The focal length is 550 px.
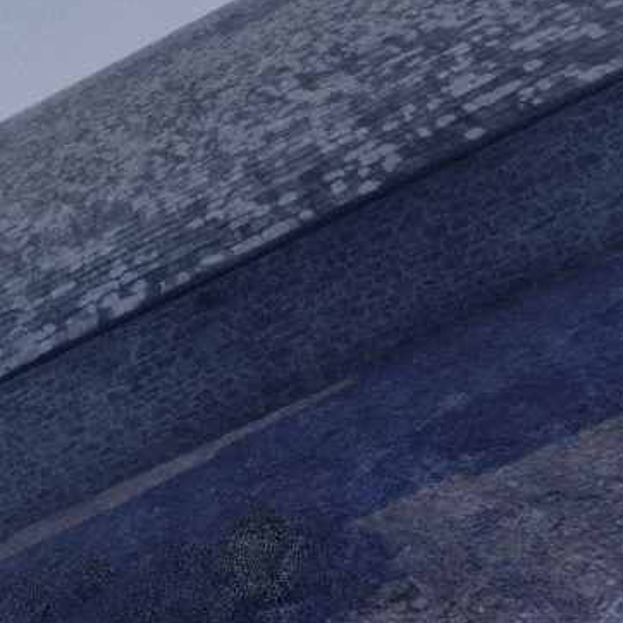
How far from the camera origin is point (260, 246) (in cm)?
964

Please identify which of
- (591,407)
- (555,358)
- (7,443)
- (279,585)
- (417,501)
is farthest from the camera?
(7,443)

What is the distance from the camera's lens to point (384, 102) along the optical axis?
11.1 m

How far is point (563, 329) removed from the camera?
8.64 meters

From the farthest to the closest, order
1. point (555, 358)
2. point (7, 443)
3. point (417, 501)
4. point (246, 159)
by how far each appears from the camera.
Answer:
point (246, 159) → point (7, 443) → point (555, 358) → point (417, 501)

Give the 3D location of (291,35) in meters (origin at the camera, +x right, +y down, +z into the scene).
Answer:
(-0.58, -6.90, 13.61)

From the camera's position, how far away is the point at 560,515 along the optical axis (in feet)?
16.8

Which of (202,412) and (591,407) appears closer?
(591,407)

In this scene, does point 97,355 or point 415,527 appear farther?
point 97,355

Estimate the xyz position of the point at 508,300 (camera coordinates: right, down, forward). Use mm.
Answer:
(3417, -230, 10653)

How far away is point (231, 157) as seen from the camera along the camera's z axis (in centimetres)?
1123

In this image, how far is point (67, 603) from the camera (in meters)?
6.79

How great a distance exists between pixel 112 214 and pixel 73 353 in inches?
126

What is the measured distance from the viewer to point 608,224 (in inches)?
421

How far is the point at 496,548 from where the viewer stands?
5.02 meters

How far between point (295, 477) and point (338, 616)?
2747 millimetres

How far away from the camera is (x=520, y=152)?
405 inches

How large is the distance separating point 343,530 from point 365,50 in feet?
33.7

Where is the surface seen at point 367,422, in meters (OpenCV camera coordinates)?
(0.74, 1.60, 8.32)

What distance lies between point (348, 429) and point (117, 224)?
6266 millimetres

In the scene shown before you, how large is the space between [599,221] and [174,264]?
24.9 feet

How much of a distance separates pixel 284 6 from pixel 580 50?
7667mm

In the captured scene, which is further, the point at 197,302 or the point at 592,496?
the point at 197,302
